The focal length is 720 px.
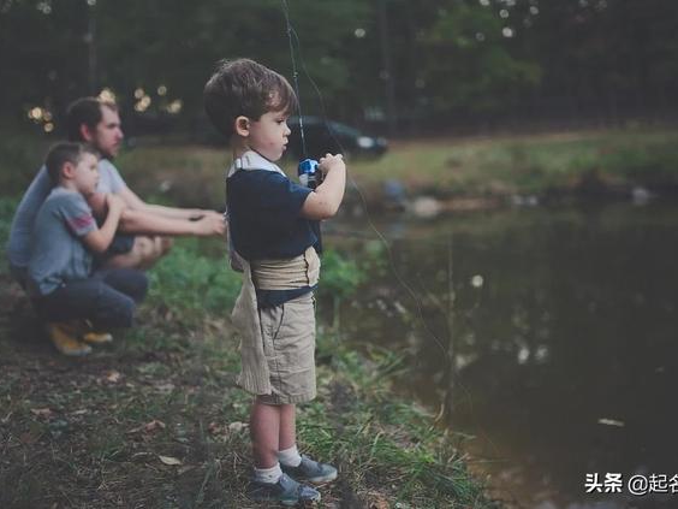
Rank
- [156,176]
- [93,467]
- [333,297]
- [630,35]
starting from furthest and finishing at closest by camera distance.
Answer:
1. [630,35]
2. [156,176]
3. [333,297]
4. [93,467]

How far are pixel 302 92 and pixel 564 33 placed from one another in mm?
10949

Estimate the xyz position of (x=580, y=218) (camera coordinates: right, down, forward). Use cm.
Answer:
(392, -59, 1164)

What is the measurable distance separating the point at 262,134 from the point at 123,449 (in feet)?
4.07

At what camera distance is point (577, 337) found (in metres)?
4.91

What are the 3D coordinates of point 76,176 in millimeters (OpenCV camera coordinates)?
(-1255, -373, 3420)

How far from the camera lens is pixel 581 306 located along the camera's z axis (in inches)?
227

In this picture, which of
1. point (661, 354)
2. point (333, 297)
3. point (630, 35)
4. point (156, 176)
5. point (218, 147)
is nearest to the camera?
point (661, 354)

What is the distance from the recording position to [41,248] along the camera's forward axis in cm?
337

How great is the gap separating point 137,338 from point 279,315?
6.16 ft

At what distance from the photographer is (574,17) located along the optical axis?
24.6 m

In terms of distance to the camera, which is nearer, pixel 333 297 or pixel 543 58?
pixel 333 297

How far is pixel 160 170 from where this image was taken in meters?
15.0

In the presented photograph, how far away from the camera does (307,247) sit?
2.17 metres

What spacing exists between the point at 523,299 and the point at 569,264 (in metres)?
1.82

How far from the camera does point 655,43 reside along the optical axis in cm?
2249

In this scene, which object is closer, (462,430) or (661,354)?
(462,430)

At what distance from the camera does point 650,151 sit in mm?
15676

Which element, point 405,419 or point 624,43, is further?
point 624,43

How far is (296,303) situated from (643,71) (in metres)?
24.0

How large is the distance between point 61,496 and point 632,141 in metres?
16.8

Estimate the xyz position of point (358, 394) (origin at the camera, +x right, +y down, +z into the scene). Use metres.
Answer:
(0.09, 0.67, 3.43)

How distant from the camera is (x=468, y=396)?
11.4 feet
